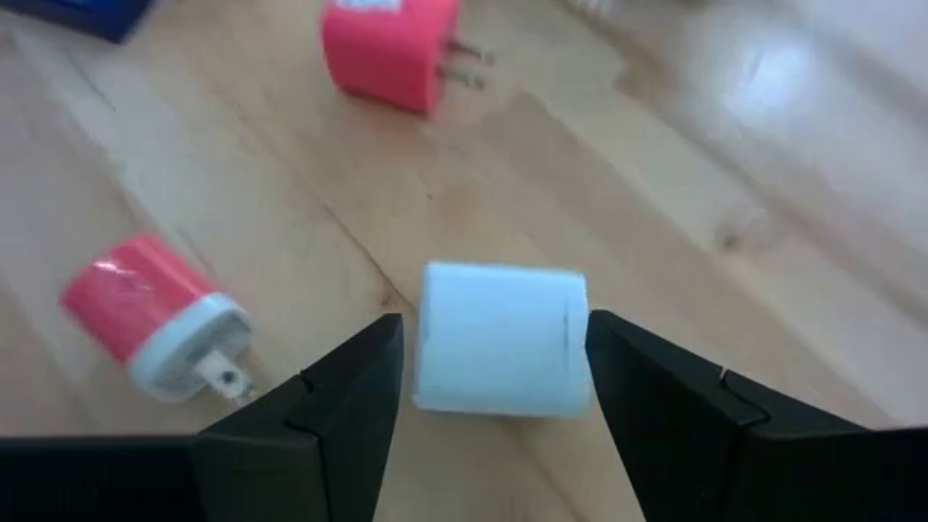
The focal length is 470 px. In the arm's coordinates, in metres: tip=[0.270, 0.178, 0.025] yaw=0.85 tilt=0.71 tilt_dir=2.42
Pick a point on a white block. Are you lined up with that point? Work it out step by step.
White block: at (500, 357)
Going straight down, the gripper lands at: (504, 349)
Error right in the image ~ -0.001 m
Error up in the image ~ -0.002 m
Image right, in the arm's axes = (cos(yaw), sin(yaw)) = (cos(0.85), sin(0.85)) = (0.660, 0.751)
Image up, in the arm's axes = (-sin(yaw), cos(yaw)) = (-0.751, 0.660)
Move = error right * image right + error up * image up = -0.001 * (0.660, 0.751) + (-0.002) * (-0.751, 0.660) = (0.001, -0.002) m
New position = tip + move = (0.270, 0.178) + (0.001, -0.002) = (0.271, 0.176) m
Distance to move = sqrt(0.001**2 + (-0.002)**2) = 0.002 m
Lined up (within 0.02 m)? 0.002 < 0.02, so yes
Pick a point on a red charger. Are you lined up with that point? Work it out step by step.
Red charger: at (387, 36)
Going straight down, the gripper lands at: (504, 349)
Error right in the image ~ -0.034 m
Error up in the image ~ 0.096 m
Image right, in the arm's axes = (cos(yaw), sin(yaw)) = (cos(0.85), sin(0.85)) = (0.660, 0.751)
Image up, in the arm's axes = (-sin(yaw), cos(yaw)) = (-0.751, 0.660)
Move = error right * image right + error up * image up = -0.034 * (0.660, 0.751) + 0.096 * (-0.751, 0.660) = (-0.095, 0.038) m
New position = tip + move = (0.270, 0.178) + (-0.095, 0.038) = (0.175, 0.216) m
Distance to move = sqrt((-0.095)**2 + 0.038**2) = 0.102 m
Lined up (within 0.02 m)? 0.102 >= 0.02, so no
